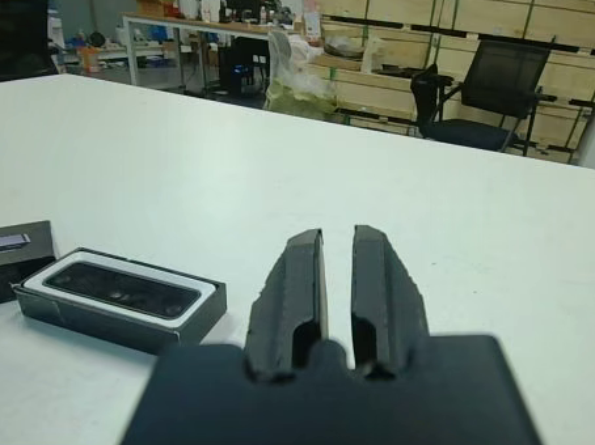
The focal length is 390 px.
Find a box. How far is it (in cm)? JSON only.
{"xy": [38, 300], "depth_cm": 21.1}
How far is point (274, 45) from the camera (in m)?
2.54
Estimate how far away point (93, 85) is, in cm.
76.1
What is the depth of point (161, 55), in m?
4.01
